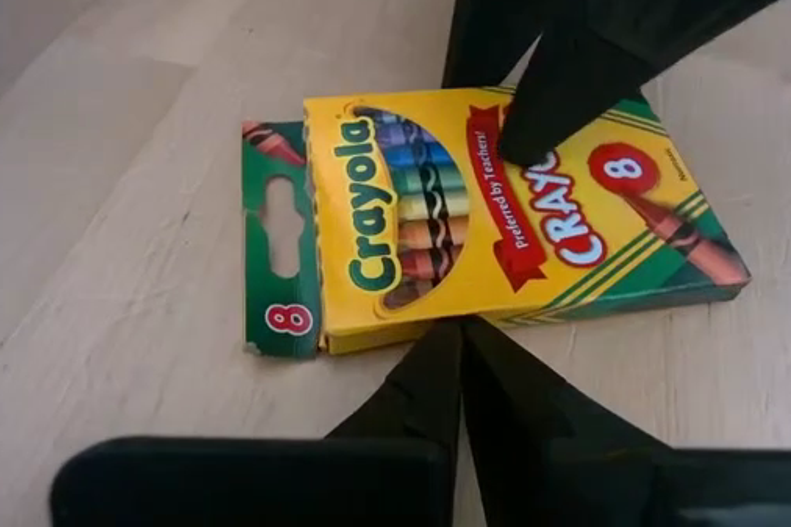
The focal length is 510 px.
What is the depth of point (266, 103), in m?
0.153
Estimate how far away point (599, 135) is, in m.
0.133
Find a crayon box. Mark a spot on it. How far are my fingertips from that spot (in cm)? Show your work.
Where the fingertips would meet: at (454, 339), depth ≈ 11.0 cm
Crayon box: at (450, 232), depth ≈ 11.3 cm
Forward = object depth - fingertip depth = 11.3 - 11.0 = 0.3 cm
Right of the fingertips ≈ 0.0 cm
Down from the fingertips ≈ -2.3 cm
Distance = √(forward² + right² + down²) = √(0.3² + 0.0² + (-2.3)²) = 2.3 cm
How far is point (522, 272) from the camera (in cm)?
11.0
